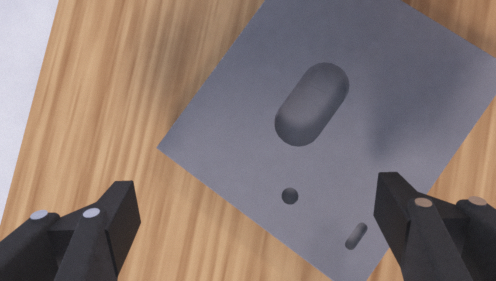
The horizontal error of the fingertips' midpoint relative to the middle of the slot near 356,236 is 4.2 centimetres.
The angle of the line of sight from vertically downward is 8 degrees.
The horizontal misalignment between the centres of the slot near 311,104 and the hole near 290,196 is 4.0 centimetres.
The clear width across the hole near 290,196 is 0.7 centimetres.
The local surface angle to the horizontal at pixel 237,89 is 0 degrees.
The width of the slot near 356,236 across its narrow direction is 0.4 centimetres.
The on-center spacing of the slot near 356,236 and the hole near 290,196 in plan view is 3.1 centimetres.
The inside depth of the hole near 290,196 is 0.5 centimetres.
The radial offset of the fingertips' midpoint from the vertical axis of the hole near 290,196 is 1.2 centimetres.
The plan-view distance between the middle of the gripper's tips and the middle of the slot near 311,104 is 4.5 centimetres.
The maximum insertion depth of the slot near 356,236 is 0.3 centimetres.
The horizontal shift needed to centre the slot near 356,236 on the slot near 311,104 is 5.7 centimetres.
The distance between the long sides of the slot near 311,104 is 2.0 centimetres.
